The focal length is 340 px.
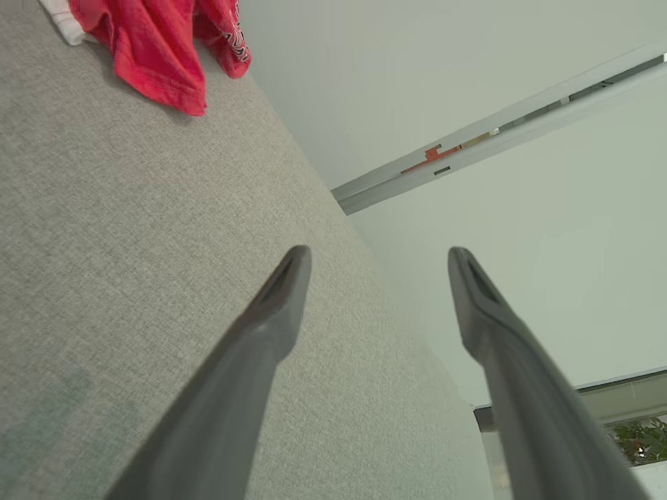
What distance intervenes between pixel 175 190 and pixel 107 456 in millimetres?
144

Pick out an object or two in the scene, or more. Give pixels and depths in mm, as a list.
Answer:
- garment (153, 42): 205 mm

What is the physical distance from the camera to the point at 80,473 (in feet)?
0.464

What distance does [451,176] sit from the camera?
0.695 m

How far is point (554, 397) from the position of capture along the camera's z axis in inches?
2.27

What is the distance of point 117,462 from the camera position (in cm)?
15.3

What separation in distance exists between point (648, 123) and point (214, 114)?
0.765 meters

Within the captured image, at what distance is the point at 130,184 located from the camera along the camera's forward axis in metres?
0.197

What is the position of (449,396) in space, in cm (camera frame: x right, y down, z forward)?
(20.4, 25.6, 58.0)

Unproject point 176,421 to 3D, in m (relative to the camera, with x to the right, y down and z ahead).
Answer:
(-0.026, 0.029, 0.060)

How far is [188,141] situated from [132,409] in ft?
0.565

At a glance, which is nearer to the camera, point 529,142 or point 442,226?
point 529,142

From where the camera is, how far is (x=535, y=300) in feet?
2.810

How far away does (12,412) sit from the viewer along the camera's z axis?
13.1 cm

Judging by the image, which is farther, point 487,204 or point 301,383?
point 487,204

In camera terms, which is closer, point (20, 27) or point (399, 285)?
point (20, 27)

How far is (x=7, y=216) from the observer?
0.483 feet

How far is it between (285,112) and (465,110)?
1.144 ft
